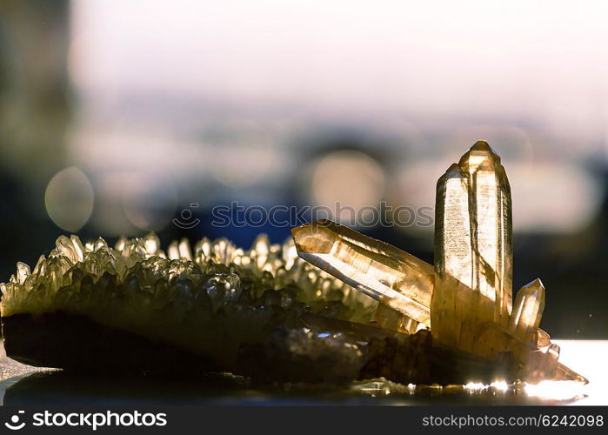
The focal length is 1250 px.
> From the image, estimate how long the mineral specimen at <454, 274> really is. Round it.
9 cm
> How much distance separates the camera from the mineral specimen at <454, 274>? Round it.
36 cm
